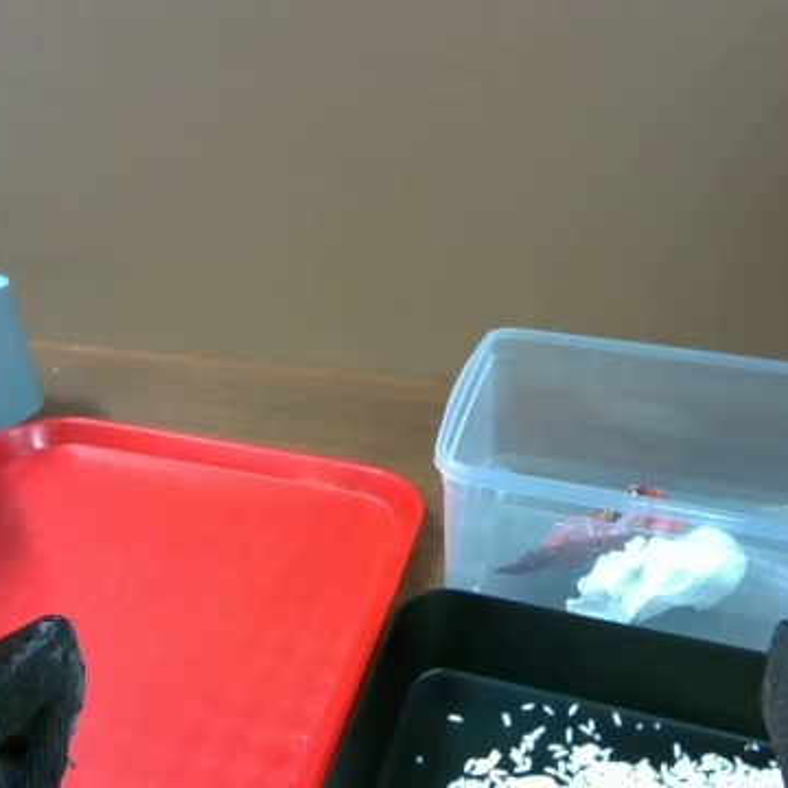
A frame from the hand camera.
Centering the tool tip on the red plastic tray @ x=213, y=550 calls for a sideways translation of 120 millimeters to the left.
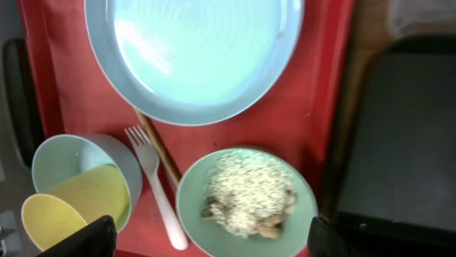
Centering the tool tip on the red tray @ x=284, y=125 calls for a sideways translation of 66 millimeters to the right.
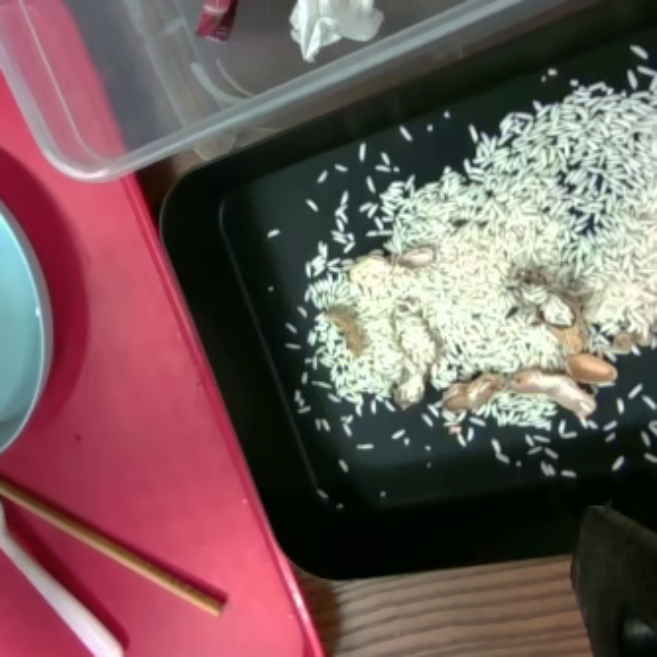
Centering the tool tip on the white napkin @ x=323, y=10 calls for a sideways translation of 19 millimeters to the right.
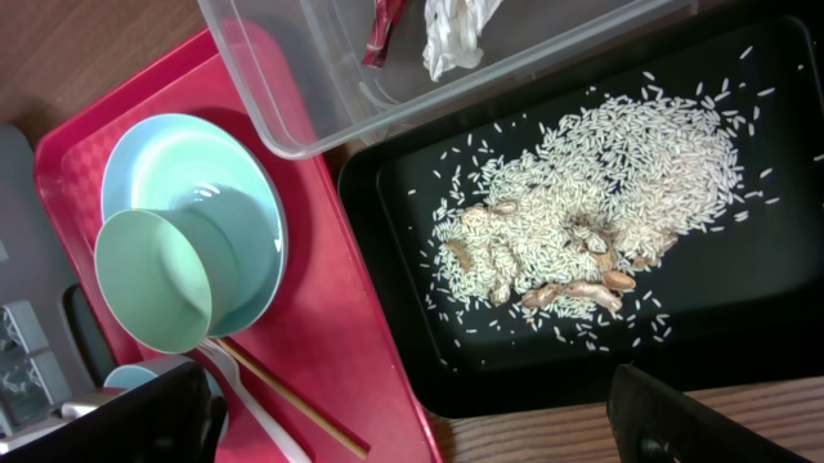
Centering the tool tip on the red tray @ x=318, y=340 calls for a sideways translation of 74 millimeters to the left.
